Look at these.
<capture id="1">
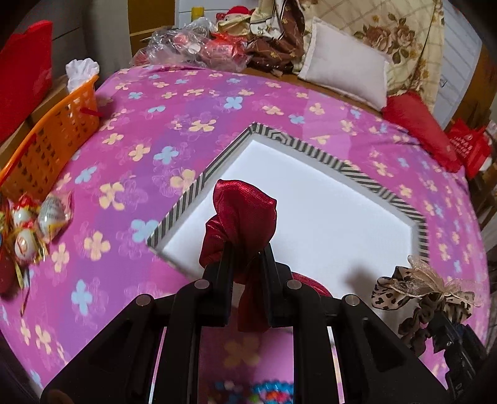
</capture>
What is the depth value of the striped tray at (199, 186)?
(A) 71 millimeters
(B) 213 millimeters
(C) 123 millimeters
B
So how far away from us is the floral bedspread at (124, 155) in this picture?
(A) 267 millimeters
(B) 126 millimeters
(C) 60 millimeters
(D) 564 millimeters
A
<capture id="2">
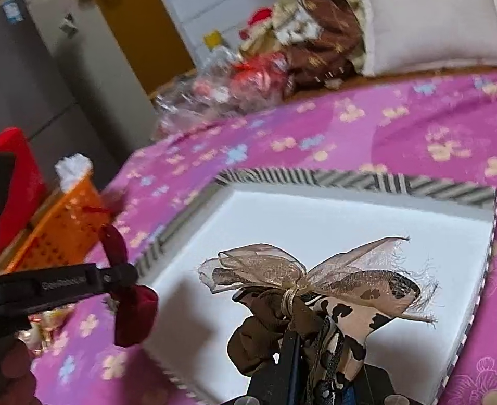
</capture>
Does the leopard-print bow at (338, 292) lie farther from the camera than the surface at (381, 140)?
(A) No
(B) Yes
A
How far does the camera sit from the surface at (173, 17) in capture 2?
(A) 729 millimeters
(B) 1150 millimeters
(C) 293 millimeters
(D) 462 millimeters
B
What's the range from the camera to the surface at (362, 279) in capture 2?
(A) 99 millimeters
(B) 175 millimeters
A
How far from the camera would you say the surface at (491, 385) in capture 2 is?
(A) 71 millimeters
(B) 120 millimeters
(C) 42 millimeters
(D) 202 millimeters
B
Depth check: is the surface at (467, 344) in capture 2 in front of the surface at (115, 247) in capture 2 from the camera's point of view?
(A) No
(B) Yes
B
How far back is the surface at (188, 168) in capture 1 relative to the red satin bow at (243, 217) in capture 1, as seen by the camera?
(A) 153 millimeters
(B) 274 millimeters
A
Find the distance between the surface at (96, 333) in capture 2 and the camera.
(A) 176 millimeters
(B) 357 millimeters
B
